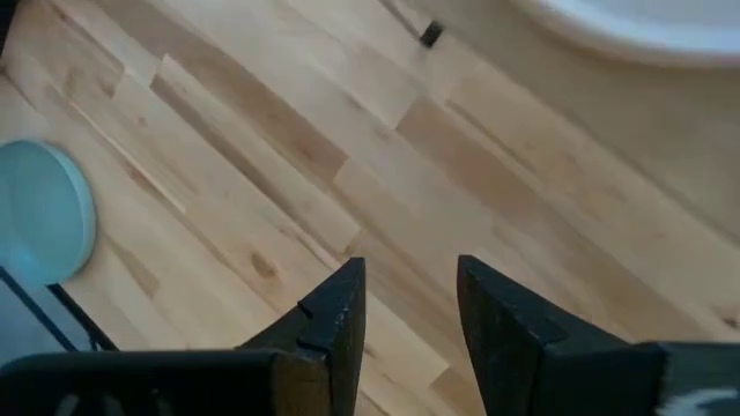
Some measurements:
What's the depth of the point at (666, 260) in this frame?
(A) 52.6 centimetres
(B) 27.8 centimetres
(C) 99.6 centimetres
(B) 27.8 centimetres
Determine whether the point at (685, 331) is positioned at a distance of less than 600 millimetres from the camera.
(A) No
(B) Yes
(B) Yes
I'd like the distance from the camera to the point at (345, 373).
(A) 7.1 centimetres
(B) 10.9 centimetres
(A) 7.1 centimetres
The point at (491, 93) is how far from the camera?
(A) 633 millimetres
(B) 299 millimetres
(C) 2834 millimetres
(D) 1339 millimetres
(B) 299 millimetres
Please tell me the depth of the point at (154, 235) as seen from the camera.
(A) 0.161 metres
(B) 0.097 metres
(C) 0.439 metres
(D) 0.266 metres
(C) 0.439 metres
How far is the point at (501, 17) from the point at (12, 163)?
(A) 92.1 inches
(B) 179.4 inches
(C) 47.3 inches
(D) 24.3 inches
(D) 24.3 inches
